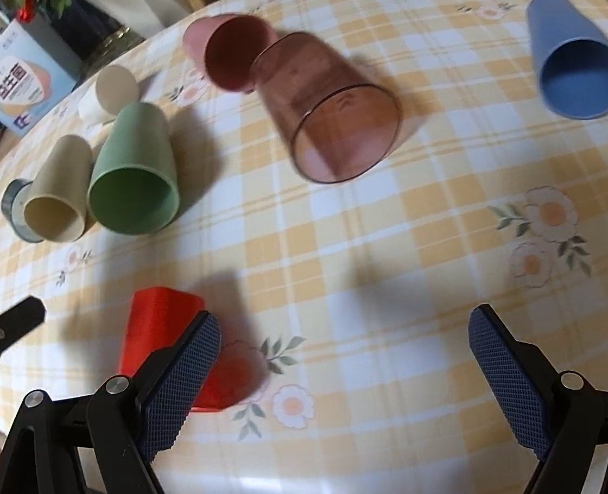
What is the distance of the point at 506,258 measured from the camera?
0.162 meters

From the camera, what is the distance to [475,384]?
0.480 feet

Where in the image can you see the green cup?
(135, 170)

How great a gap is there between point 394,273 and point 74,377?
0.288 metres

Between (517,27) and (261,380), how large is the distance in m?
0.358

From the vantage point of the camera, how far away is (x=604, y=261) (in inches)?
5.47

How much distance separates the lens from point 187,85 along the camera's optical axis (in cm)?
31.9

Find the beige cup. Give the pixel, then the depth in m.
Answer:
(57,191), 0.244 m

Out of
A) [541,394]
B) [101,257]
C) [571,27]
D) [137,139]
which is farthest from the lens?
[101,257]

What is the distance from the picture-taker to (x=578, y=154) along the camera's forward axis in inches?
6.45

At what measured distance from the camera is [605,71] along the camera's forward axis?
5.85 inches

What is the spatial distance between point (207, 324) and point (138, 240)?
18.7 cm

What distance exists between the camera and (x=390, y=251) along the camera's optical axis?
0.610ft

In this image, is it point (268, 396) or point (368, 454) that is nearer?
point (368, 454)

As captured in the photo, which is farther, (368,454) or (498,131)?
(498,131)

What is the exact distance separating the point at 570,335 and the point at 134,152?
292 millimetres

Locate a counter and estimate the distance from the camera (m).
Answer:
[401,246], 0.185 m

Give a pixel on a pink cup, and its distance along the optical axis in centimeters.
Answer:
(228, 50), 28.0 centimeters

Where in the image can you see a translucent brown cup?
(331, 110)

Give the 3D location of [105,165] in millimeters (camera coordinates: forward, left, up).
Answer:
(196, 137, 53)

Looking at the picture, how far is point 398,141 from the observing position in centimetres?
20.8

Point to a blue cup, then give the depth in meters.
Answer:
[575,61], 0.174 meters

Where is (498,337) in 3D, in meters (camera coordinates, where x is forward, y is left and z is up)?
(0.083, -0.055, -0.027)
